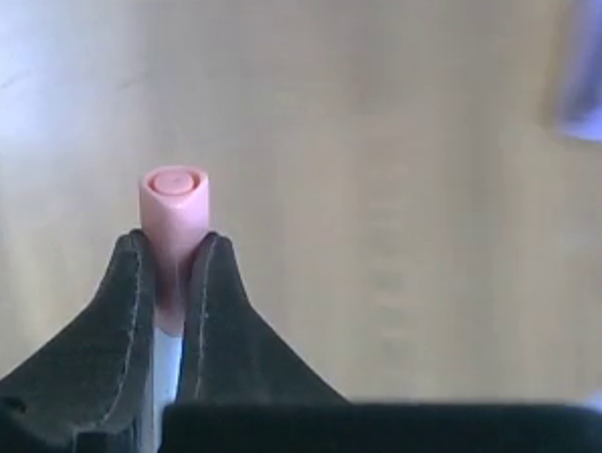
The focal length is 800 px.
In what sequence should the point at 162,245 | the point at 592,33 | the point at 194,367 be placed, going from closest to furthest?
1. the point at 194,367
2. the point at 162,245
3. the point at 592,33

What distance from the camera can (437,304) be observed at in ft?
1.495

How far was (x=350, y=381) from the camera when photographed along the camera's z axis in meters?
0.444

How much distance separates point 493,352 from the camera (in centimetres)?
49.3

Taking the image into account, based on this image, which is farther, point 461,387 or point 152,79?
point 461,387

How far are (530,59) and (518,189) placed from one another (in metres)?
0.073

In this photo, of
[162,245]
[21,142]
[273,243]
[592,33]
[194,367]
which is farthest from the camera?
[592,33]

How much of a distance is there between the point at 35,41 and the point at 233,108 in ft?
0.305

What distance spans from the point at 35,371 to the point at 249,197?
287 mm

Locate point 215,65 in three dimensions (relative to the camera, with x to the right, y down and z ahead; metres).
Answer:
(-0.037, -0.070, 0.339)

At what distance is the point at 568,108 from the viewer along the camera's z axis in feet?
1.453

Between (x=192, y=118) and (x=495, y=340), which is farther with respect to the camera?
(x=495, y=340)

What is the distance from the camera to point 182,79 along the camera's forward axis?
0.334 metres

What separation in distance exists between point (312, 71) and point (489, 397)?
248mm

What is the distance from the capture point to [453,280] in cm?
45.6

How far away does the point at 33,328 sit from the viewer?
34.1 centimetres

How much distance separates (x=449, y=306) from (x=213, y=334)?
0.376 metres

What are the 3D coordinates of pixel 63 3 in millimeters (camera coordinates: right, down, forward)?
(-93, -87, 298)

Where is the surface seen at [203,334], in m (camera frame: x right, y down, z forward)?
(-0.012, 0.013, 0.098)

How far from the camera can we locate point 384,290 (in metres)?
0.433

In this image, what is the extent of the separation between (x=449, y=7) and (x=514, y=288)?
0.177 metres

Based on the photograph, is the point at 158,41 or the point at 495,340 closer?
the point at 158,41

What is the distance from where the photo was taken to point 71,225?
333 mm
